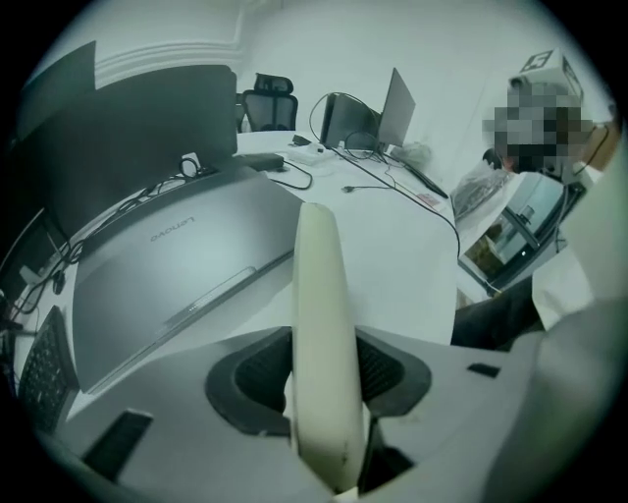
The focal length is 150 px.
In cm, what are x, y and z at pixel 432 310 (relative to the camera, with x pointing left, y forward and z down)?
(-16.1, 16.4, 8.2)

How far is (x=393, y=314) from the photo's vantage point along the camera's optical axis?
0.154m

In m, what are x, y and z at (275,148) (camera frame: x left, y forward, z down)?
(0.162, 0.515, -0.416)

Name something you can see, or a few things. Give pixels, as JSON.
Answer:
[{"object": "cream glasses case", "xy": [323, 334]}]

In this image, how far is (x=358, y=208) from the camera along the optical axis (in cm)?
29.6

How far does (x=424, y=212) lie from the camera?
0.371 meters

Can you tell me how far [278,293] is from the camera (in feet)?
0.476

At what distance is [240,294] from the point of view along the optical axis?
136 millimetres

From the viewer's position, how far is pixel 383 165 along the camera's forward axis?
0.669 m

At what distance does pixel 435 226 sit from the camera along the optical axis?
0.330 m

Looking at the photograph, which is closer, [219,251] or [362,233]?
[219,251]

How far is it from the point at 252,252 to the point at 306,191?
0.212m

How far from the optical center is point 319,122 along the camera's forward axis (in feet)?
4.931

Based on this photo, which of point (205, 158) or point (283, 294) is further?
point (205, 158)

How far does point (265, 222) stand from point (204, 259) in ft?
0.275

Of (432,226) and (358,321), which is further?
(432,226)

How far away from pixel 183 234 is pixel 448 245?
0.503 meters

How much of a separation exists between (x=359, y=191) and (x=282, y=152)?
335mm
